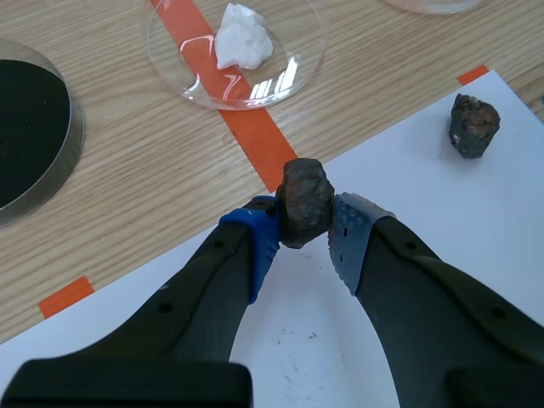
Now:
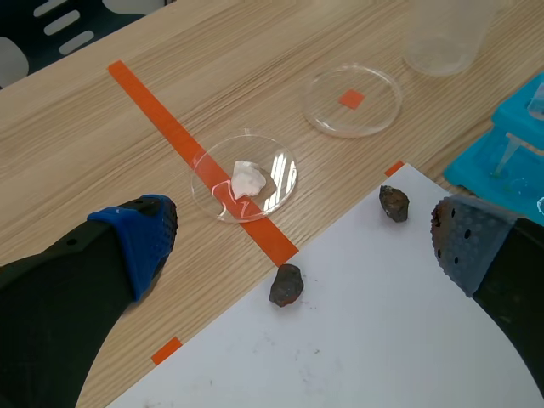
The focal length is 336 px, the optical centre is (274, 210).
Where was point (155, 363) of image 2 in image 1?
[44, 314]
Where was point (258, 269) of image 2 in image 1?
[239, 189]
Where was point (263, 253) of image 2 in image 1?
[250, 166]
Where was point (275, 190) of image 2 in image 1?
[285, 69]
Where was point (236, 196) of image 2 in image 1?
[220, 64]
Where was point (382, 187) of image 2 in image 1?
[460, 96]
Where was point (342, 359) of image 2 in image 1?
[349, 354]
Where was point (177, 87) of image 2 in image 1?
out of view
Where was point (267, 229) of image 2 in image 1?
[262, 129]
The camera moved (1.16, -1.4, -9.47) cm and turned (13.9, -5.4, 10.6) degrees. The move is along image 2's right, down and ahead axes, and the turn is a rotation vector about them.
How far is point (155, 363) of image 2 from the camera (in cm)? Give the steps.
Same point in image 1: (44, 314)
Lens distortion: small
With the camera's turn undone = (44, 314) rotated by (-13.9, 5.4, -10.6) degrees = (94, 445)
Disparity in y = 445 − 363 = 82 px
Pixels from centre = 445 − 210 = 235 px
Depth = (focal length × move down − pixels from centre × move ahead) ÷ disparity = (336 × (-1.4) − 235 × (-9.47)) ÷ 82 = (-470.4 − (-2225.45)) ÷ 82 = 1755.05 ÷ 82 = 21.4 cm
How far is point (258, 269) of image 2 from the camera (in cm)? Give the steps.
Same point in image 1: (239, 189)
Lens distortion: small
With the camera's turn undone = (239, 189) rotated by (-13.9, 5.4, -10.6) degrees = (275, 275)
Disparity in x = 275 − 258 = 17 px
Pixels from centre = 275 − 274 = 1 px
Depth = (focal length × move right − pixels from centre × move ahead) ÷ disparity = (336 × 1.16 − 1 × (-9.47)) ÷ 17 = (389.76 − (-9.47)) ÷ 17 = 399.23 ÷ 17 = 23.5 cm
